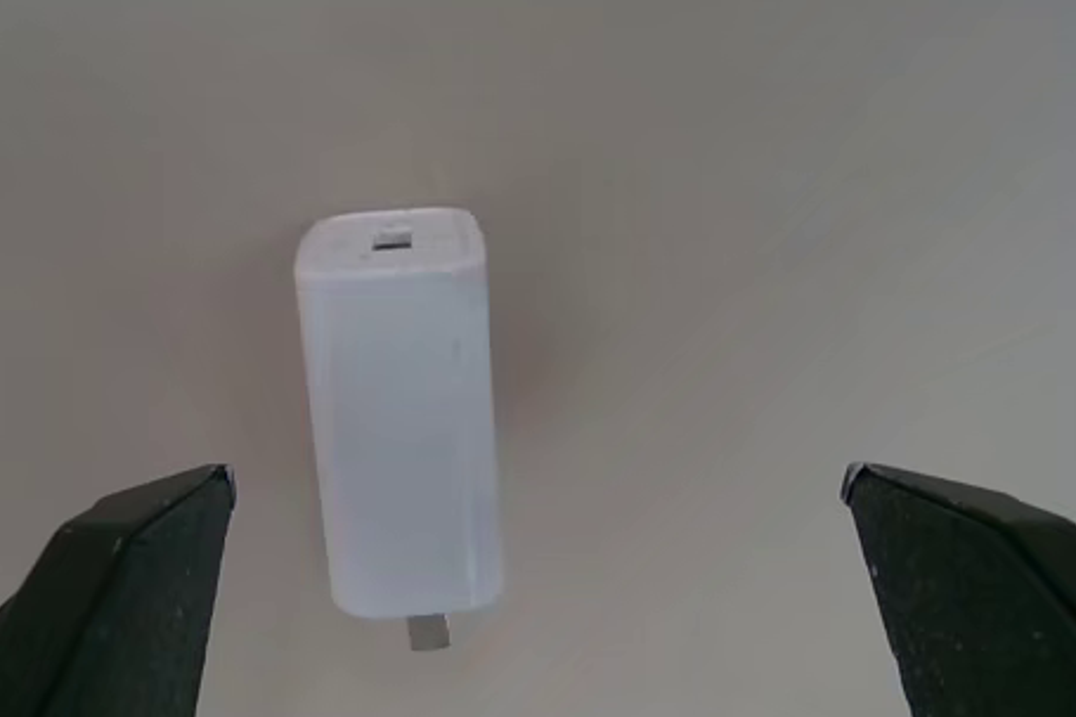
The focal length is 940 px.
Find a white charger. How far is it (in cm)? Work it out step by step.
Pixel: (391, 282)
Edge pixels: (314, 434), (493, 424)
Span in the image = √((493 - 314)² + (434 - 424)²) = 179 px
Physical span ≈ 2.1 cm
Distance from the camera = focal length × physical span / span in the image = 940 × 2.1 / 179 = 11.0 cm
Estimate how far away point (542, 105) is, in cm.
12.1
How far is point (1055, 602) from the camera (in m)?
0.069
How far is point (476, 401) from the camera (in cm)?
11.0
